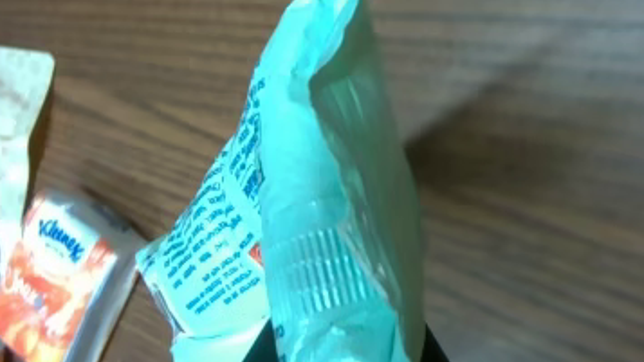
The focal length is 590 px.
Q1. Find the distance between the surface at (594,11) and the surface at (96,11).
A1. About 21.8 centimetres, straight-line.

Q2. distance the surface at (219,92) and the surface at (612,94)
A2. 15.3 centimetres or so.

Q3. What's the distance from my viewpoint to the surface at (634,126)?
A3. The surface at (634,126) sits about 18.2 centimetres away.

